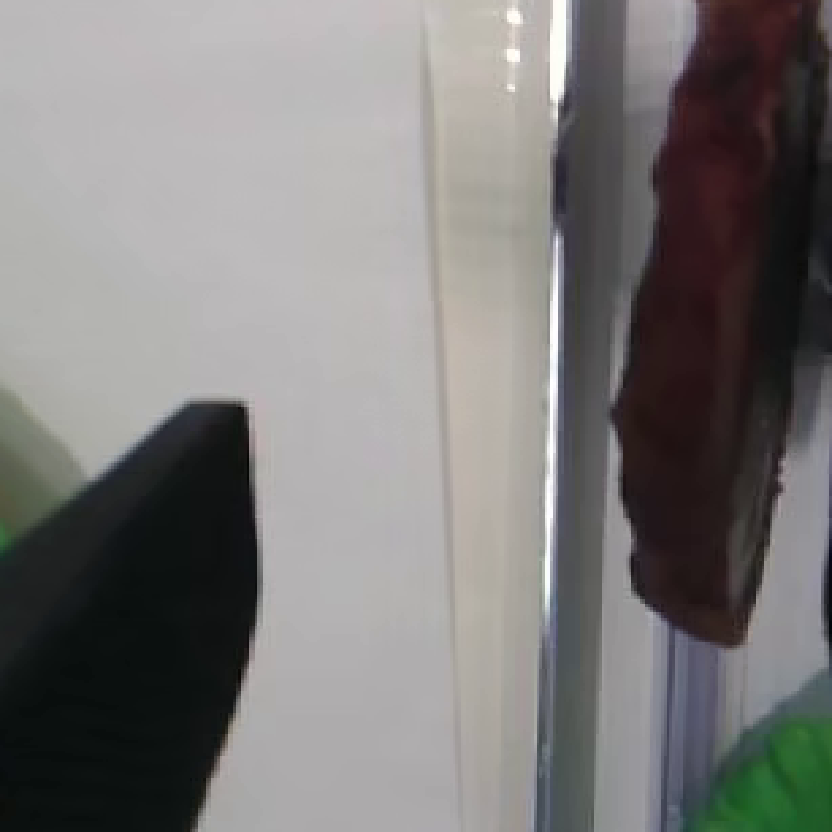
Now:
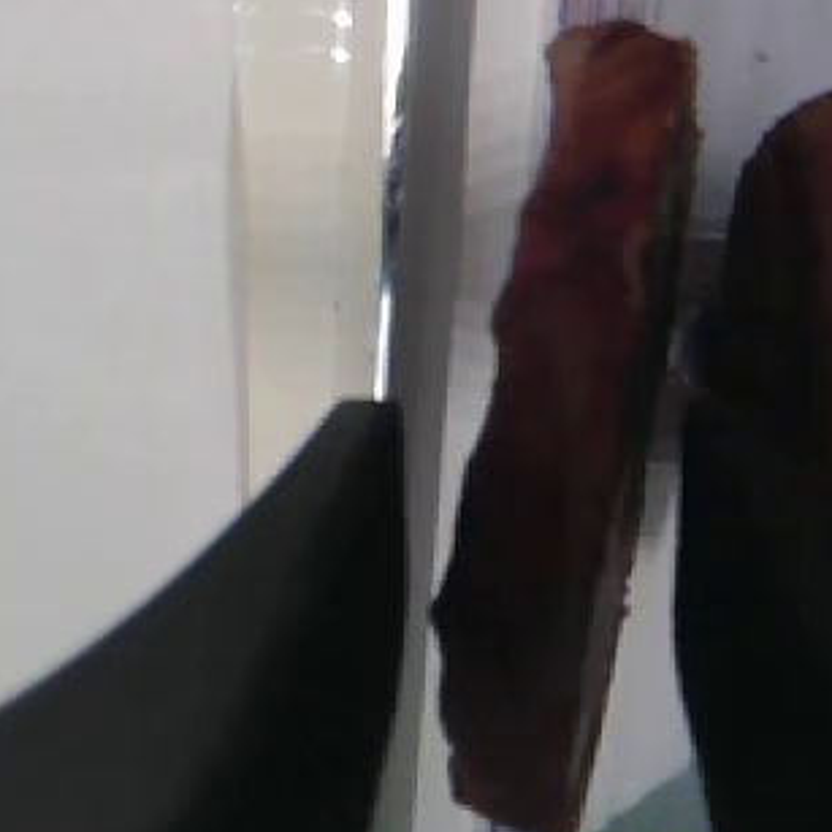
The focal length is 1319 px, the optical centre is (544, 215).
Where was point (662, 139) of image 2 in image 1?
[790, 26]
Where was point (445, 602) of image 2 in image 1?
[622, 405]
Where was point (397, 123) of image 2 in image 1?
[561, 66]
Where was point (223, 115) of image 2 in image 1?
[413, 64]
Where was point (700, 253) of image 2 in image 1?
out of view
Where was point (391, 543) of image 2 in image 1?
on the gripper
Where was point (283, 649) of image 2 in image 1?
on the gripper
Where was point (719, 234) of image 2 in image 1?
out of view
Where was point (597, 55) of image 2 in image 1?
out of view
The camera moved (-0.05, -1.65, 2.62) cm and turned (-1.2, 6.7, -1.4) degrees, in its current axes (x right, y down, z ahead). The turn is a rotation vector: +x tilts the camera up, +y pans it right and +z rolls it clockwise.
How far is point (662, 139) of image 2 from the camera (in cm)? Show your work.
Same point in image 1: (790, 26)
Lens distortion: small
Corrected for the turn = (790, 26) rotated by (1.2, -6.7, 1.4) degrees = (638, 5)
Parallax in y = 5 - 139 = -134 px
Pixels from centre = 5 - 215 = -210 px
Depth = (focal length × move down - pixels from centre × move ahead) / parallax = (1319 × (-1.65) - (-210) × 2.62) / (-134) = (-2176.35 - (-550.2)) / (-134) = -1626.15 / (-134) = 12.1 cm
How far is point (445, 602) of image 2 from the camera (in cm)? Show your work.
Same point in image 1: (622, 405)
Lens distortion: small
Corrected for the turn = (622, 405) rotated by (1.2, -6.7, 1.4) degrees = (463, 377)
Parallax in y = 377 - 602 = -225 px
Pixels from centre = 377 - 215 = 162 px
Depth = (focal length × move down - pixels from centre × move ahead) / parallax = (1319 × (-1.65) - 162 × 2.62) / (-225) = (-2176.35 - 424.44) / (-225) = -2600.79 / (-225) = 11.6 cm
